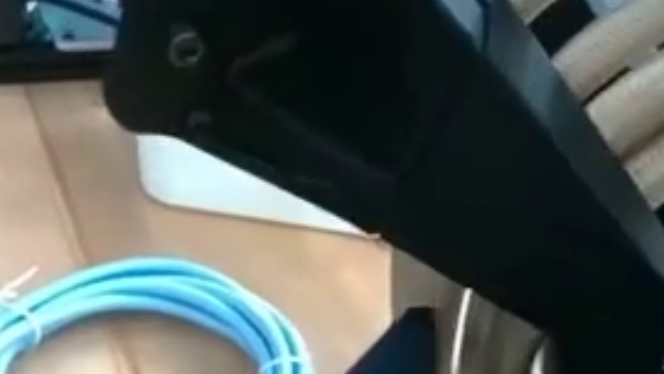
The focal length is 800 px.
Need depth of the surface at <601, 340> from the camera. (Unit: centimetres) Reply in plain English.
Answer: 8.9 centimeters, roughly.
camera to the surface at <3, 15> distance pls
(Unit: centimetres) Reply in plain English.
Answer: The camera is 49.7 centimeters from the surface at <3, 15>.
What is the distance between the camera and the surface at <264, 264>? (Unit: centimetres) Reply in plain English.
Answer: Somewhere near 41.1 centimeters.
Range to the surface at <126, 286>? (Unit: centimetres) Reply in plain English.
Answer: I'd estimate 36.0 centimeters.
Distance of the surface at <660, 183> from the lens? (Unit: centimetres) Reply in plain English.
Answer: Looks like 9.1 centimeters.
Give the depth of the surface at <269, 134> relative to the camera. (Unit: centimetres) Reply in plain English.
Answer: It's 10.1 centimeters away.
What is the distance between the camera and the surface at <421, 84>? (Unit: centimetres) Reply in plain English.
Answer: 8.9 centimeters, roughly.
